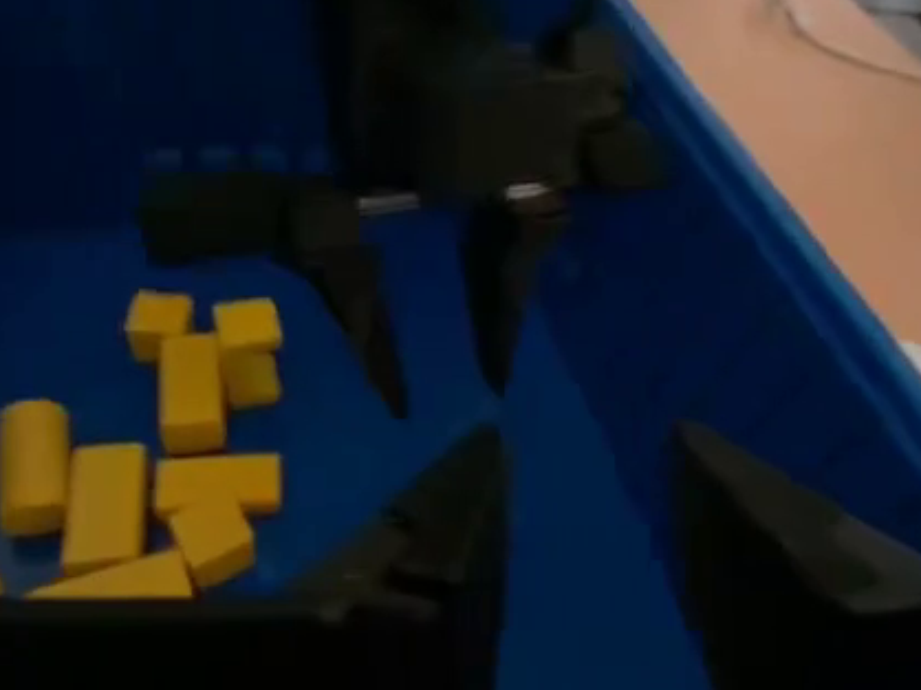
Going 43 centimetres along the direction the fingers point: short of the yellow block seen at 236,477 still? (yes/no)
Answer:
No
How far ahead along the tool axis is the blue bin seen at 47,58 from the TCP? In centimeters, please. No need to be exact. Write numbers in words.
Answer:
Thirty centimetres
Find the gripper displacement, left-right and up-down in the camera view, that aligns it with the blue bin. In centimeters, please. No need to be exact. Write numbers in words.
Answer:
Left twenty-six centimetres; up six centimetres
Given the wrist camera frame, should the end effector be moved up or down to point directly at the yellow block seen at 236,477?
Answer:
Down
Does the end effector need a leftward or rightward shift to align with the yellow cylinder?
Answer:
Left
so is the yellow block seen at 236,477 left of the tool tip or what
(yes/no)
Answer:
Yes
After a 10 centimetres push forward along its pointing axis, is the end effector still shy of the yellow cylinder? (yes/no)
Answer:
Yes
